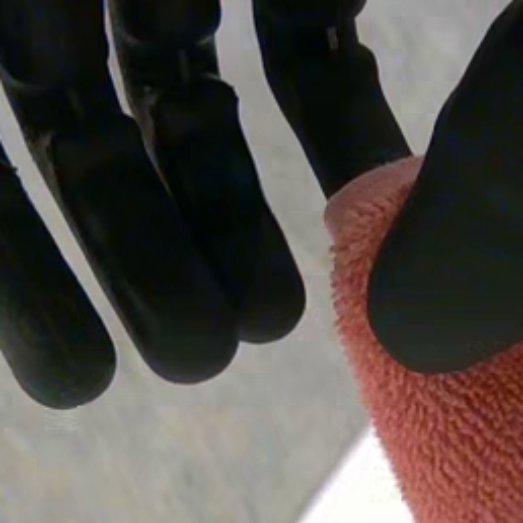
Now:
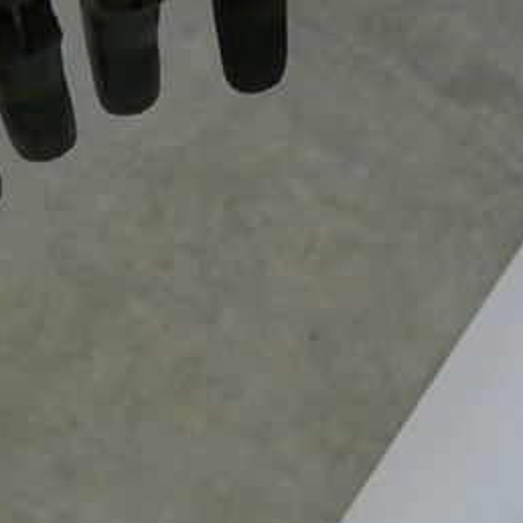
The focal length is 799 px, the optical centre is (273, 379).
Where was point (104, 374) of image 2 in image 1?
out of view
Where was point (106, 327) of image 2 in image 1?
out of view
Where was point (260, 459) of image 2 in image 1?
out of view
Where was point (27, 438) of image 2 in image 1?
out of view
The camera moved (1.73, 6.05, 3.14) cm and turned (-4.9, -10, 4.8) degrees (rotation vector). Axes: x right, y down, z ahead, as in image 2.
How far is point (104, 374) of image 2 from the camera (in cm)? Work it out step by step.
Same point in image 1: out of view, so can't triangulate
Depth ≈ 61.3 cm
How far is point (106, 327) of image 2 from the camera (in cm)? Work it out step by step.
Same point in image 1: out of view, so can't triangulate
Depth ≈ 61.1 cm
